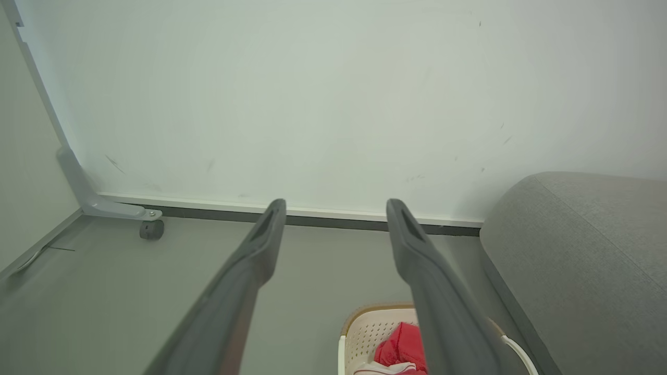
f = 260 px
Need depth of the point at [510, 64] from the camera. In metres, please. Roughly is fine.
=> 0.56 metres.
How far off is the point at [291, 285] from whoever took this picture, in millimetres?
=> Depth: 636 millimetres.
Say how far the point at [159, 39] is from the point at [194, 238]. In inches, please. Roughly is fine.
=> ~19 inches
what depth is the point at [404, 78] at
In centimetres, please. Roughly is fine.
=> The point at [404, 78] sits about 58 centimetres away.
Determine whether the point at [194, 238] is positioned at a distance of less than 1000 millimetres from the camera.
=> yes
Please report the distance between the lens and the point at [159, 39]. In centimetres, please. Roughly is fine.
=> Depth: 51 centimetres.
